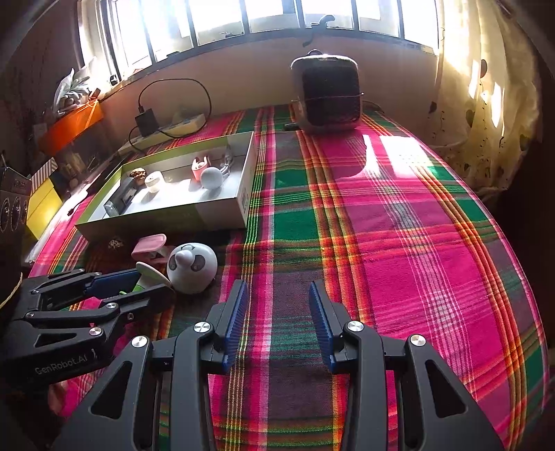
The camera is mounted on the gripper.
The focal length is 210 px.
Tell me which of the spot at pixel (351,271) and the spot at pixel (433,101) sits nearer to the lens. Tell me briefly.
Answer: The spot at pixel (351,271) sits closer.
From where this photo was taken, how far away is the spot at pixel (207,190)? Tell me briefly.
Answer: Roughly 24 centimetres.
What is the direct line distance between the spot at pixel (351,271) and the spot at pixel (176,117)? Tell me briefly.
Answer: Best guess: 53 centimetres.
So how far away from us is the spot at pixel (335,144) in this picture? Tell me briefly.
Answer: 29 centimetres.
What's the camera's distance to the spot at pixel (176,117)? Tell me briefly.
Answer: Its depth is about 44 centimetres.
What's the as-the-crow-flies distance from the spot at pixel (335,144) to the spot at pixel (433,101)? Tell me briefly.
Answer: It comes to 49 centimetres.
